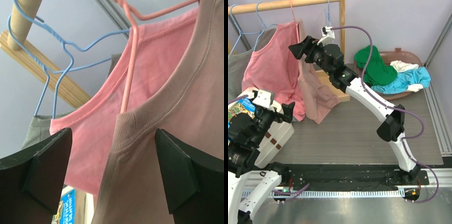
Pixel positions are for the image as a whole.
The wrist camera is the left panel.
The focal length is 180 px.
State the lateral offset of the t-shirt @ (190, 93) with respect to the gripper tips. Give it in cm. Answer: Right 6.7 cm.
Along the line the hand is pointing, how far ahead of the fingertips does the t-shirt @ (190, 93) lie? Give it in cm. Answer: ~3.1 cm.
